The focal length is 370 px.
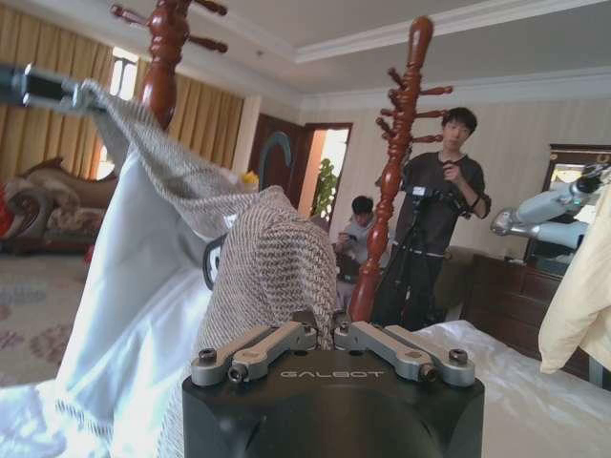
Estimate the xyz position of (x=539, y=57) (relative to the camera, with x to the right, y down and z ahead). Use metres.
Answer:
(1.897, -1.386, 2.943)

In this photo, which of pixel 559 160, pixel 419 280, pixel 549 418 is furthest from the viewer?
pixel 559 160

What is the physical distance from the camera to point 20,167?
13.694 feet

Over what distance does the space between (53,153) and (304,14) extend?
10.750 ft

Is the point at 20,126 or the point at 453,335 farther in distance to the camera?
the point at 20,126

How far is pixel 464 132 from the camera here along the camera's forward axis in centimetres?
213.5

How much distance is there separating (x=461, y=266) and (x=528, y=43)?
5.832 ft

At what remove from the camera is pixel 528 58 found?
3.00 meters

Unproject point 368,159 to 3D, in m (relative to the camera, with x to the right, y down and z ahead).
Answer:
(0.826, -0.890, 4.619)

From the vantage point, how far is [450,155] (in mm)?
2225

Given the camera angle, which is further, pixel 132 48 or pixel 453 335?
pixel 132 48

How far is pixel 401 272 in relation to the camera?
2.30 metres

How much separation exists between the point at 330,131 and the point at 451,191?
3.33 metres

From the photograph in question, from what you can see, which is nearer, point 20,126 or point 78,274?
point 78,274

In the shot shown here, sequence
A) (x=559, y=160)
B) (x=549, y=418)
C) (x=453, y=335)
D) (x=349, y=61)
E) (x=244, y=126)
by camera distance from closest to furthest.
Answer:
1. (x=549, y=418)
2. (x=453, y=335)
3. (x=559, y=160)
4. (x=349, y=61)
5. (x=244, y=126)

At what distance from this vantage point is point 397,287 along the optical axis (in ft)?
7.59

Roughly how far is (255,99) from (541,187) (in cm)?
371.0

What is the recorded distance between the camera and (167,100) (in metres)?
0.84

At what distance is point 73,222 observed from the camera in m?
3.50

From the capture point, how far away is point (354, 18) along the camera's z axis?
10.505 ft

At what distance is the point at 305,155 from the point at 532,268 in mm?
3551

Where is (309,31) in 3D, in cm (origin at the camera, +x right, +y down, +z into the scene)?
(8.6, -197.2, 364.5)

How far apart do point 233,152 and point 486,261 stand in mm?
4156
